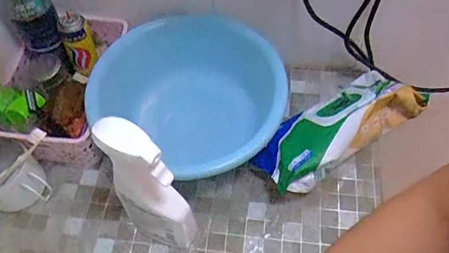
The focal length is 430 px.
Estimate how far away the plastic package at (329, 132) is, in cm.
63.4
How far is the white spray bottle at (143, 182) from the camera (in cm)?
51.4
